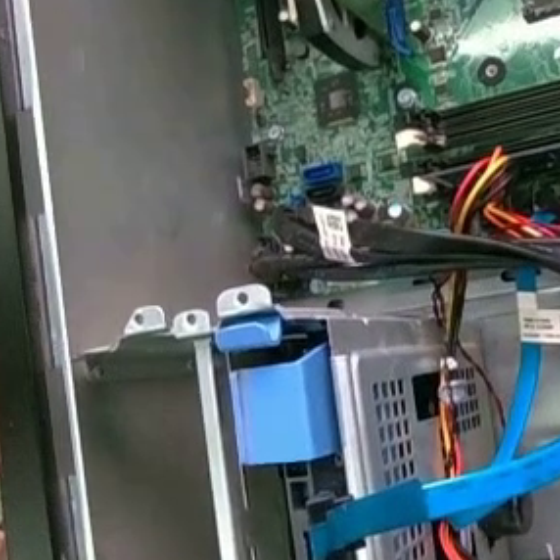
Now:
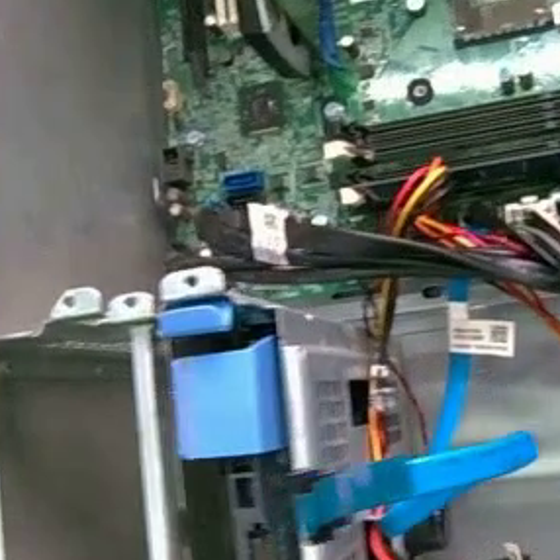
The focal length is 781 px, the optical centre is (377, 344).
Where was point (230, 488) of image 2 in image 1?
[287, 491]
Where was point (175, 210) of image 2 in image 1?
[259, 206]
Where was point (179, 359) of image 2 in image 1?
[236, 371]
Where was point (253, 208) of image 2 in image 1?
[317, 211]
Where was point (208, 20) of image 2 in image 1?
[282, 16]
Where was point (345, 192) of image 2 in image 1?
[416, 182]
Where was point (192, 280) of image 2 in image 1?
[244, 298]
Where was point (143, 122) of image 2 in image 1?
[226, 122]
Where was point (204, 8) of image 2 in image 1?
[279, 4]
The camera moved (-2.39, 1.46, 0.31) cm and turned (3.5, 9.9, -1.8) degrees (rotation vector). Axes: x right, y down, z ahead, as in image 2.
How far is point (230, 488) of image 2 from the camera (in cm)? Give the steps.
Match in image 1: (287, 491)
Lens distortion: small
Without the rotation = (287, 491) rotated by (-3.5, -9.9, 1.8) degrees = (138, 542)
Shift in x = 138 - 230 = -92 px
Pixels from centre = 138 - 377 = -239 px
Depth = (focal length × move right - pixels from centre × move ahead) / shift = (781 × (-2.39) - (-239) × 0.31) / (-92) = (-1866.59 - (-74.09)) / (-92) = -1792.5 / (-92) = 19.5 cm
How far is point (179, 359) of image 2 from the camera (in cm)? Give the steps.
Match in image 1: (236, 371)
Lens distortion: small
Without the rotation = (236, 371) rotated by (-3.5, -9.9, 1.8) degrees = (88, 415)
Shift in x = 88 - 179 = -91 px
Pixels from centre = 88 - 377 = -289 px
Depth = (focal length × move right - pixels from centre × move ahead) / shift = (781 × (-2.39) - (-289) × 0.31) / (-91) = (-1866.59 - (-89.59)) / (-91) = -1777 / (-91) = 19.5 cm
